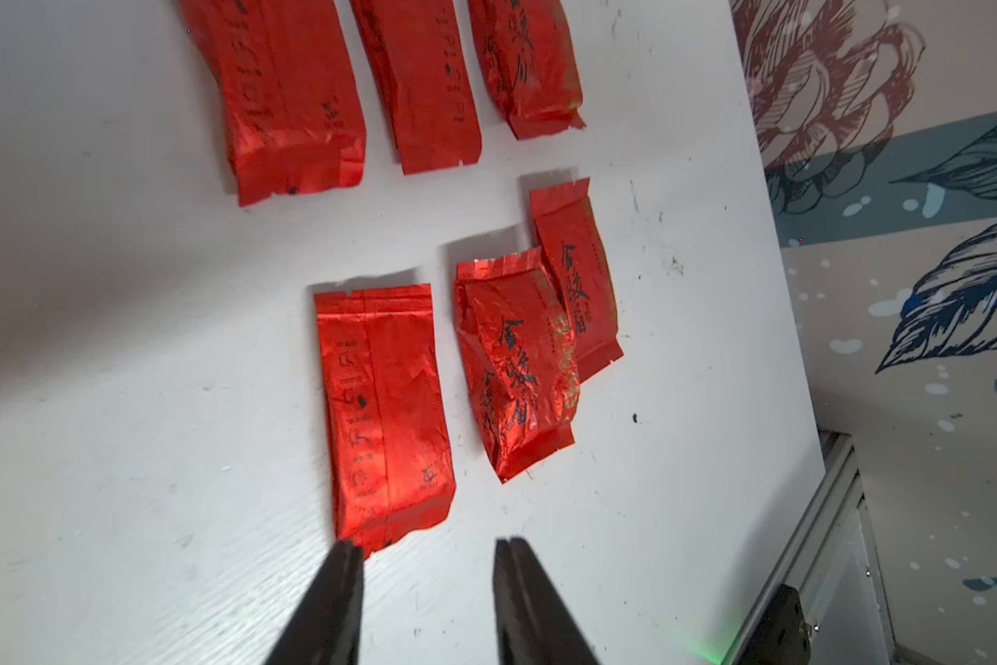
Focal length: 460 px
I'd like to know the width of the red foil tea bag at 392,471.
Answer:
Maybe 5 centimeters.
